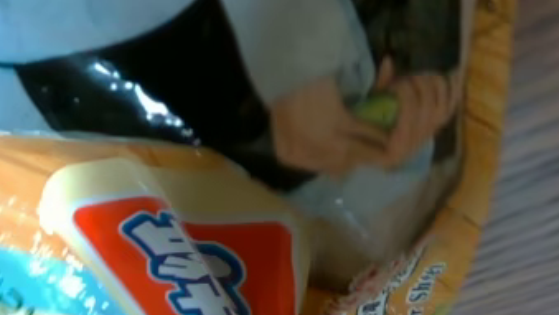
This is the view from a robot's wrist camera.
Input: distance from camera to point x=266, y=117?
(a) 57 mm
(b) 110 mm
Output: (b) 110 mm
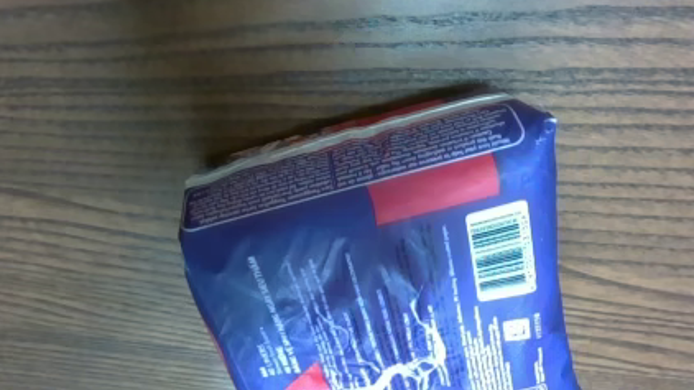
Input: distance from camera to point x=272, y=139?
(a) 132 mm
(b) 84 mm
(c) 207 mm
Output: (c) 207 mm
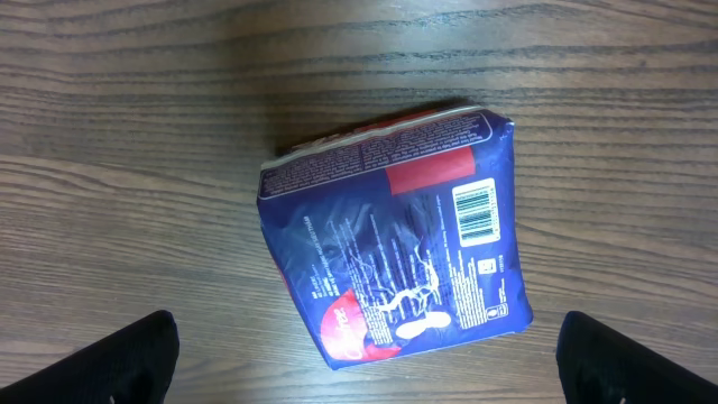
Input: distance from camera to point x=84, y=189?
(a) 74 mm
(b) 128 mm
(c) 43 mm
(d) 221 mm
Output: (d) 221 mm
